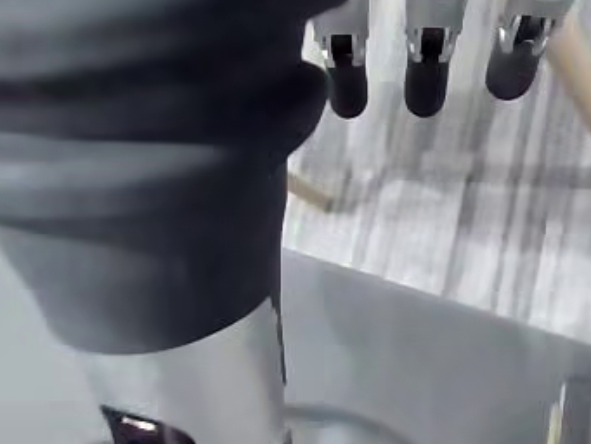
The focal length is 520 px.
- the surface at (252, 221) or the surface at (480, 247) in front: surface at (252, 221)
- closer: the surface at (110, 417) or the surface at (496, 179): surface at (110, 417)
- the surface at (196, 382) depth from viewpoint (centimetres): 7
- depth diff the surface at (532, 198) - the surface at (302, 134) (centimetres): 49
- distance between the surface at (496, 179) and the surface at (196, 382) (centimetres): 58
